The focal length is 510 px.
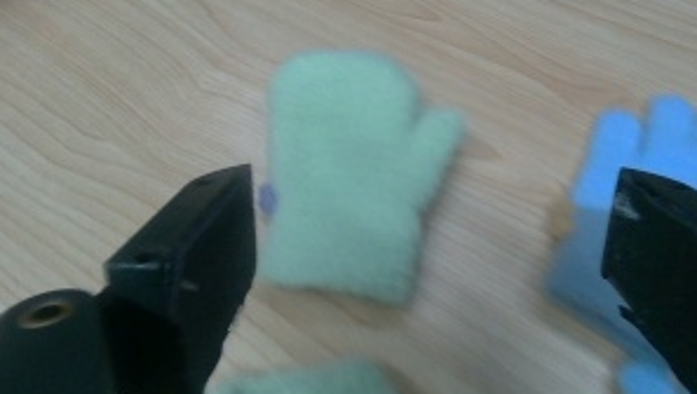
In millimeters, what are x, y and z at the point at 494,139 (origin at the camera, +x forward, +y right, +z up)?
(234, 68, 27)

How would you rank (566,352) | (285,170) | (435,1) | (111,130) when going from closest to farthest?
(566,352) → (285,170) → (111,130) → (435,1)

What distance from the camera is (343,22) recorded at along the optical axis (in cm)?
27.5

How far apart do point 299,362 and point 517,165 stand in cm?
12.5

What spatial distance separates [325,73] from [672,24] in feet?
0.64

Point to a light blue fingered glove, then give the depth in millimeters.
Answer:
(693, 160), 209 millimeters

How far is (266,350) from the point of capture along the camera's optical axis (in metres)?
0.20

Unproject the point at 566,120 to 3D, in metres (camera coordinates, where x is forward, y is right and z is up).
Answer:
(0.236, 0.104, 0.036)

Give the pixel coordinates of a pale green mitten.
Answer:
(353, 177)

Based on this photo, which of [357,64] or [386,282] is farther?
[357,64]

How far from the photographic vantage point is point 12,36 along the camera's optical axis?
28.3cm

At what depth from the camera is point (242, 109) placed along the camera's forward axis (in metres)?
0.25

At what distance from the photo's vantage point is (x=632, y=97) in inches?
9.45

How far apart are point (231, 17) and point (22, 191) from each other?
0.13m

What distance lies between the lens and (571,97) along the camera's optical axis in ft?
0.80

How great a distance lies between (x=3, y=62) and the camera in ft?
0.90

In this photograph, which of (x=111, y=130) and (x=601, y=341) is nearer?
(x=601, y=341)

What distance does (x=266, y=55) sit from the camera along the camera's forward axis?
0.27 meters

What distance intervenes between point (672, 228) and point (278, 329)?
0.500ft
